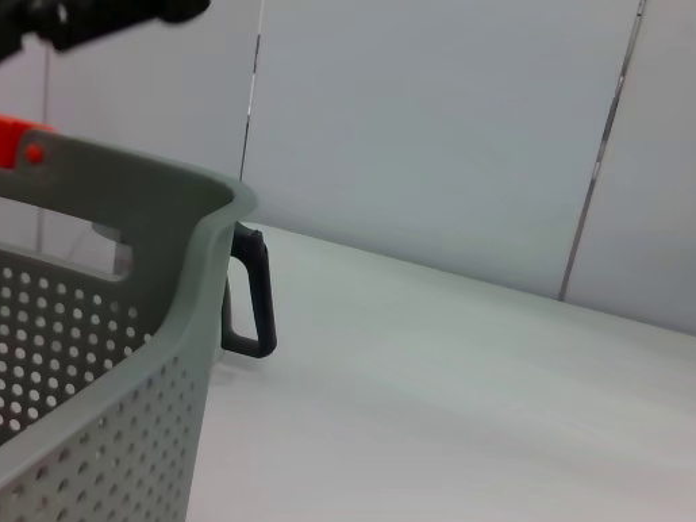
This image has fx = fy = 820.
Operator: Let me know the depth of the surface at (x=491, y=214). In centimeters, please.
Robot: About 89.1 cm.
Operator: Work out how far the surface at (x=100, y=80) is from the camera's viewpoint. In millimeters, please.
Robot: About 915 mm.
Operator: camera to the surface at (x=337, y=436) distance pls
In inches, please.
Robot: Maybe 21.4 in.
